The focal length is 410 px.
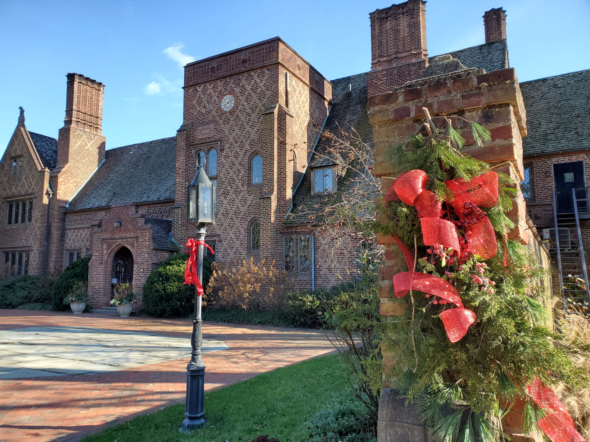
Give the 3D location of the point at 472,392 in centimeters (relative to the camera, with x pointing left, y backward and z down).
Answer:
(-87, -200, 84)

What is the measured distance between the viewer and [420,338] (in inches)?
81.7

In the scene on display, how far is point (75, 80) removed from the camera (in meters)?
27.0

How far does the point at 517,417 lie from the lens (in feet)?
7.13

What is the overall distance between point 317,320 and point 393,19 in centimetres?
1409

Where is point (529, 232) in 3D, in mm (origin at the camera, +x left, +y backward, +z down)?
(-2074, -3596, 99)

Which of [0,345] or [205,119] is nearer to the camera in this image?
[0,345]

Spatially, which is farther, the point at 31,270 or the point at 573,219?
the point at 31,270

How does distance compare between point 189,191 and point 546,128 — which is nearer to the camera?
point 189,191

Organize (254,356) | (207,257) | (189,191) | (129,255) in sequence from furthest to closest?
(129,255) > (207,257) > (254,356) > (189,191)

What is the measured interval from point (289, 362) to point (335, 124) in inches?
550

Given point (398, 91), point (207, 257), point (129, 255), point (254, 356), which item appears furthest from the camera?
point (129, 255)

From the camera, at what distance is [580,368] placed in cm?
211

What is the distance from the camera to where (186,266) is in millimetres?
5359

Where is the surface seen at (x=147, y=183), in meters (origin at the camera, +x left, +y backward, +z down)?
(8.52, -23.50, -2.18)

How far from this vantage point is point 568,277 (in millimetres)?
11773

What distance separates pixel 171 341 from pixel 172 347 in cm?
100

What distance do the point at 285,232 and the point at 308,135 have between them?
17.1 feet

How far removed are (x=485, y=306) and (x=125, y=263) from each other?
22.0m

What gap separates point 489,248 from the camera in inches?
80.1

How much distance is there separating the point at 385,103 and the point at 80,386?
21.0 feet

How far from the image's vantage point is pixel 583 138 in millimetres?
14859

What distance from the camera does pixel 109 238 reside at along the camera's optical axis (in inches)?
782
